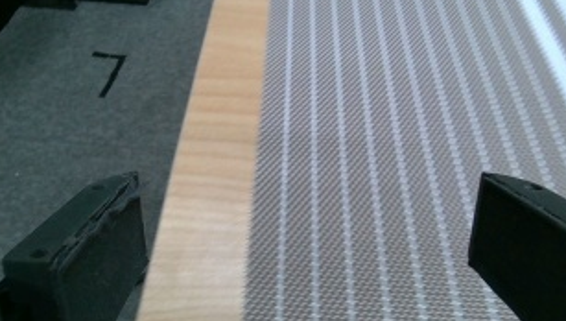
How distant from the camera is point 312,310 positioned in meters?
0.141

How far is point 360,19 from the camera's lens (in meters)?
0.233

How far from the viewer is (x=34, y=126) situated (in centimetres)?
100.7

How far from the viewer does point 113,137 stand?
0.996m

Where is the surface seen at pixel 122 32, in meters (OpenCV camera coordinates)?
(-0.489, -0.391, 1.214)

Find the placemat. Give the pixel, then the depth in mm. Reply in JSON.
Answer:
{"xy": [397, 115], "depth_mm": 194}

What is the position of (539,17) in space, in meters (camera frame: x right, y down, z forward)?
(0.151, -0.084, 0.240)

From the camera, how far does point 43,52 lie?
1157 mm

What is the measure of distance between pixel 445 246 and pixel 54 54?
128.1 centimetres

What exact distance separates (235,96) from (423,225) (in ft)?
0.342

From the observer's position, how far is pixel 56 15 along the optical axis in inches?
49.11

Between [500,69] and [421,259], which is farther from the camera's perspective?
[500,69]

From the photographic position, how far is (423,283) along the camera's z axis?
0.487 ft

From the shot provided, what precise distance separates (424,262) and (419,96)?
0.284 feet

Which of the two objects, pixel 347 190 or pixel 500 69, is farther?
pixel 500 69

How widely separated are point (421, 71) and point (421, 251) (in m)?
0.101

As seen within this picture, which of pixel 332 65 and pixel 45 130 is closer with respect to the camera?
pixel 332 65

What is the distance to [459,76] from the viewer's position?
0.210 metres
